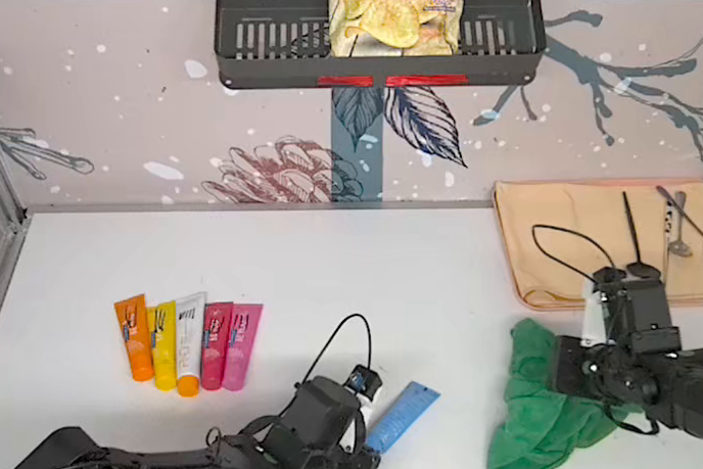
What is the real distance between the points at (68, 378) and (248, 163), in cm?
44.4
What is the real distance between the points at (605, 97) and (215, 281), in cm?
66.8
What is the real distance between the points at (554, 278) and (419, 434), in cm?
34.6
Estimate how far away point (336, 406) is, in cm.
72.9
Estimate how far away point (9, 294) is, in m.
1.130
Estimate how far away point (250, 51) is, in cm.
95.2
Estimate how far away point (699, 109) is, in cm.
117.6
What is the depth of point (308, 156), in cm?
122.3
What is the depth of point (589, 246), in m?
0.736
